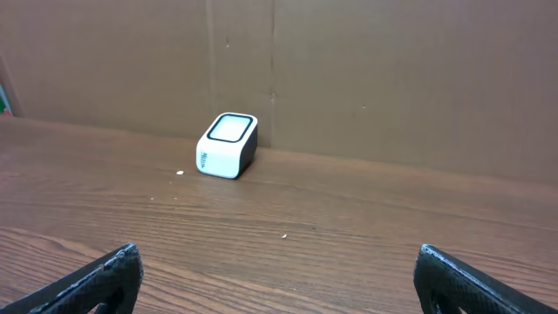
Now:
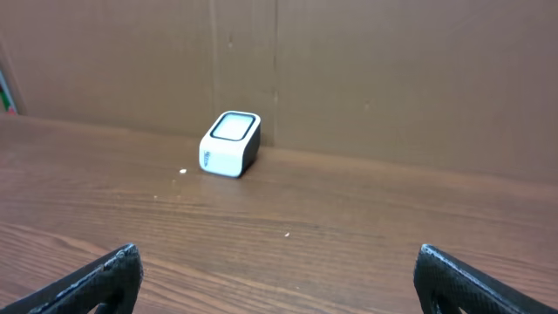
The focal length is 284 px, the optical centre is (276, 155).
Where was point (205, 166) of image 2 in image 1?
[202, 167]
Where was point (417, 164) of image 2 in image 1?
[414, 165]
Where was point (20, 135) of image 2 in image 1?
[15, 137]
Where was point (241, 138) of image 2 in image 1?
[238, 139]
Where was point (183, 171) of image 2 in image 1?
[180, 172]
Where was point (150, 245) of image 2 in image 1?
[146, 247]
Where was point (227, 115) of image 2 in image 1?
[225, 117]
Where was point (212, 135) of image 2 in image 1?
[209, 137]
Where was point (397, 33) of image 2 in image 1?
[393, 34]
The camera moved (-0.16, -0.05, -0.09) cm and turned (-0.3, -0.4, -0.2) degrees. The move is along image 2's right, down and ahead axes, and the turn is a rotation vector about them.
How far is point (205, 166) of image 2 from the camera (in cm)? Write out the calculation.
Match in image 1: (202, 167)
Lens distortion: small
Without the rotation = (202, 167) rotated by (0.3, 0.4, 0.2) degrees = (204, 165)
Parallax in x = 204 - 205 = -1 px, too small to triangulate
Depth ≈ 53.7 cm
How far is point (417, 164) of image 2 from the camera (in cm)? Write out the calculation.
Match in image 1: (414, 165)
Lens distortion: small
Without the rotation = (414, 165) rotated by (0.3, 0.4, 0.2) degrees = (416, 164)
Parallax in x = 416 - 417 = -1 px, too small to triangulate
Depth ≈ 59.7 cm
